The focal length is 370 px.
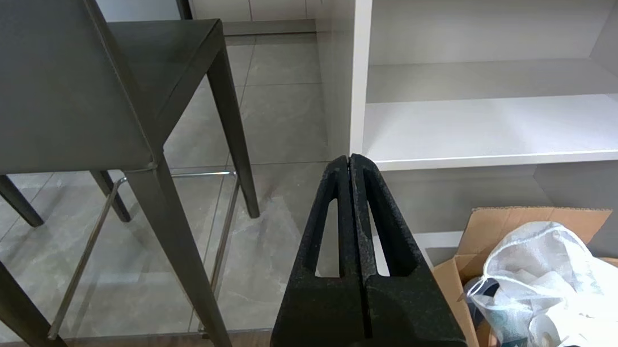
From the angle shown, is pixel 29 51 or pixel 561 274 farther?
pixel 561 274

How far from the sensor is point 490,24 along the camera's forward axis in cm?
71.6

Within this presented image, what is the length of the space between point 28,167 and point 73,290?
1.517 ft

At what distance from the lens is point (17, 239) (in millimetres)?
1045

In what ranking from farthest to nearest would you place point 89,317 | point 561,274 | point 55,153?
point 89,317 > point 561,274 > point 55,153

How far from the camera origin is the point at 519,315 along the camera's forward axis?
0.559m

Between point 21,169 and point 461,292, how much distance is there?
0.651m

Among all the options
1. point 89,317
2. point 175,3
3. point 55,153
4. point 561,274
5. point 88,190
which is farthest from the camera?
point 175,3

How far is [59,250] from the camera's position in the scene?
1009 millimetres

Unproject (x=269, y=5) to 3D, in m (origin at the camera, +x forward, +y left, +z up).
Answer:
(2.080, 0.220, 0.941)

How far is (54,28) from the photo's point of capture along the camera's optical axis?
32.0cm

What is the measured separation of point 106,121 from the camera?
38.6 centimetres

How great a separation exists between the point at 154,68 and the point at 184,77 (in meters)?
0.050

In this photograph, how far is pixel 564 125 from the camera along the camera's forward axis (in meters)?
0.573

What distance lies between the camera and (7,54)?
336 mm

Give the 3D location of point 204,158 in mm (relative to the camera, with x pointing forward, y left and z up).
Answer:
(1300, 364, 51)

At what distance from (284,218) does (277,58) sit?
1.093 metres

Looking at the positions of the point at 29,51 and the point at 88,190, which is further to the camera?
the point at 88,190

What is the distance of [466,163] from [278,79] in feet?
4.304

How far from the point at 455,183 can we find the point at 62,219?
1.130m

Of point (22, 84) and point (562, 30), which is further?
point (562, 30)

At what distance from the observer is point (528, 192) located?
92.1cm

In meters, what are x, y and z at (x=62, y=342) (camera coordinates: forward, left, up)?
(0.743, 0.495, -0.340)
